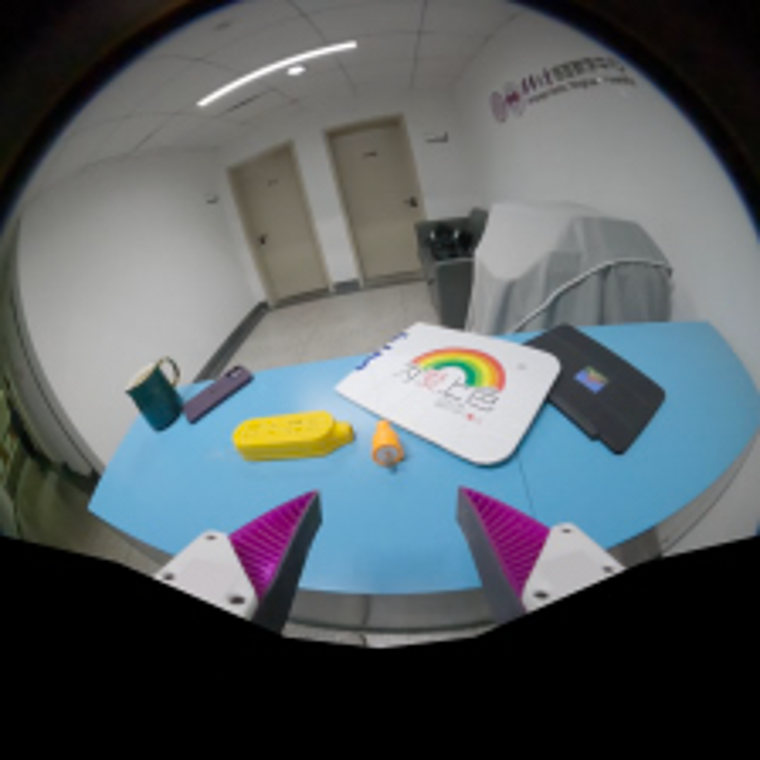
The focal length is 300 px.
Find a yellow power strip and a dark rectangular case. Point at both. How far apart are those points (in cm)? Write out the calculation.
Yellow power strip: pixel (290, 435), depth ≈ 35.8 cm
Dark rectangular case: pixel (602, 381), depth ≈ 33.9 cm
Difference across the image ≈ 43.8 cm
Depth difference = 35.8 - 33.9 = 1.9 cm
Straight-line distance = √(difference across the image² + depth difference²) = √(43.8² + 1.9²) = 43.8 cm
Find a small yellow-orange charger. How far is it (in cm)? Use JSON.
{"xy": [391, 446], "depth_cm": 32.1}
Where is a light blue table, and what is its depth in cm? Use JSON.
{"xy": [205, 493], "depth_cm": 34.0}
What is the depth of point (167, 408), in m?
0.478
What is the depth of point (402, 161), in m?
2.689
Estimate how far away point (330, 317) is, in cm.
294.2
